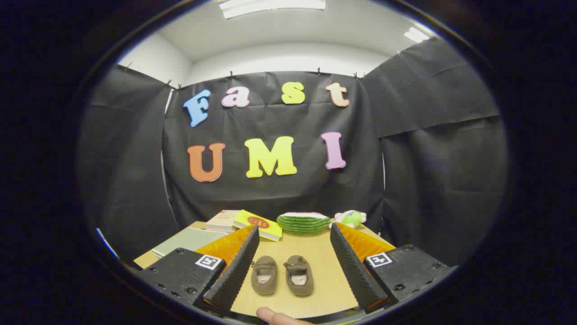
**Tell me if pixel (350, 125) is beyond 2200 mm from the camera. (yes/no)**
no

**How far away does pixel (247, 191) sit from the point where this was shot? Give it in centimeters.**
101.5 cm

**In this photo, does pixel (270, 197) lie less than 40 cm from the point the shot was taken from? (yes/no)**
no

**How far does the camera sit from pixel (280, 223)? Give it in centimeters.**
78.8 cm

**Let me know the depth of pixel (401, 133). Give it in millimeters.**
852 mm

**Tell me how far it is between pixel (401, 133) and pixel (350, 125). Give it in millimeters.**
423 mm

